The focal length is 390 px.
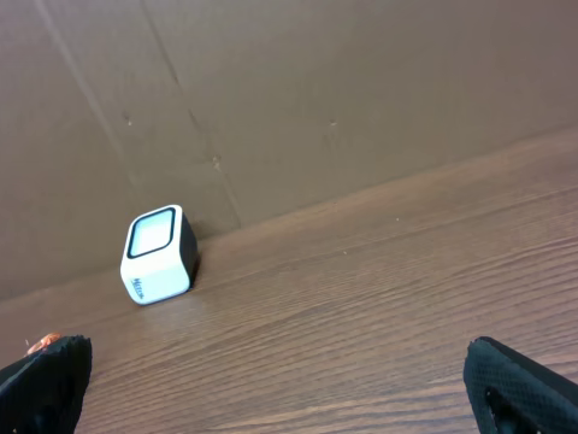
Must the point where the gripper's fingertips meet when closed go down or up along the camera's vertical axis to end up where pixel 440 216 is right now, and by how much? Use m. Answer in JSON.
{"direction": "up", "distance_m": 0.035}

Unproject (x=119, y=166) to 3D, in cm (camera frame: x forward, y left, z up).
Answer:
(63.7, 28.1, 8.3)

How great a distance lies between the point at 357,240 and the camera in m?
0.508

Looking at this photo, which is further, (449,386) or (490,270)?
(490,270)

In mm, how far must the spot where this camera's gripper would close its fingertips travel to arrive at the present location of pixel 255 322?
343

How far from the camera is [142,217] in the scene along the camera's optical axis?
59.0 centimetres

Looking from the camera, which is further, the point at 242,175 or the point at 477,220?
the point at 242,175

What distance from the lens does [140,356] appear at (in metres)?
0.441

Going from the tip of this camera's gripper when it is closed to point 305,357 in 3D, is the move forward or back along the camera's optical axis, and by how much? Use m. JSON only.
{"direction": "forward", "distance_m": 0.263}

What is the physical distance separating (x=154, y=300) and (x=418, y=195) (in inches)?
15.62

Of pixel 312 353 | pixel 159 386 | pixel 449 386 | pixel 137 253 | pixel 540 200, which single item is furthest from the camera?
pixel 137 253

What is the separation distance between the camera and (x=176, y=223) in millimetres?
558

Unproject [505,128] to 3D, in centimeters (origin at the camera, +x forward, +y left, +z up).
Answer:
(58.9, -32.1, 13.2)

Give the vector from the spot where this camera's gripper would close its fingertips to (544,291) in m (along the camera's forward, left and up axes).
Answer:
(0.239, -0.218, -0.028)

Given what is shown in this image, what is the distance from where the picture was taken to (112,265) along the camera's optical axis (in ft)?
2.358

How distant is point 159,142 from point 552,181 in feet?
1.792

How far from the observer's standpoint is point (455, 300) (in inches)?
14.06

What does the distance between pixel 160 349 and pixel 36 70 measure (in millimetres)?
458

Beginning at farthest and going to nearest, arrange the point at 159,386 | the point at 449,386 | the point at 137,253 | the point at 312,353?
the point at 137,253 → the point at 159,386 → the point at 312,353 → the point at 449,386

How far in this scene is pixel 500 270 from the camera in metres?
0.373

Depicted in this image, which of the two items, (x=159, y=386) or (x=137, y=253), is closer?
(x=159, y=386)

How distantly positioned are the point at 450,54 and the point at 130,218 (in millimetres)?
570

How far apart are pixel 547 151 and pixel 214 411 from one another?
53.4 cm

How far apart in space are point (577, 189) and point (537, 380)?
467 mm

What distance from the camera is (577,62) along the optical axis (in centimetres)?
54.7

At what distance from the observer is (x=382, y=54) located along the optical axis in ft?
1.808

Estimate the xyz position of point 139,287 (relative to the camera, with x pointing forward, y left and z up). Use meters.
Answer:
(0.528, 0.206, -0.097)
